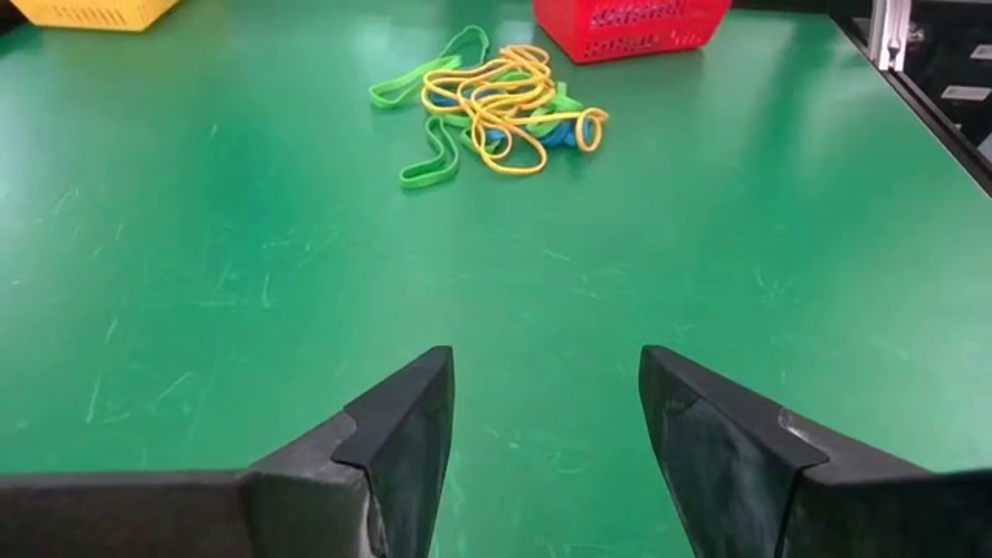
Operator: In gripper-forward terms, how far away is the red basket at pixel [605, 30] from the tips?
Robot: Around 32.4 centimeters forward.
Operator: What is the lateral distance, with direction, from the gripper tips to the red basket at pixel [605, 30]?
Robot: Maybe 6.8 centimeters to the right.
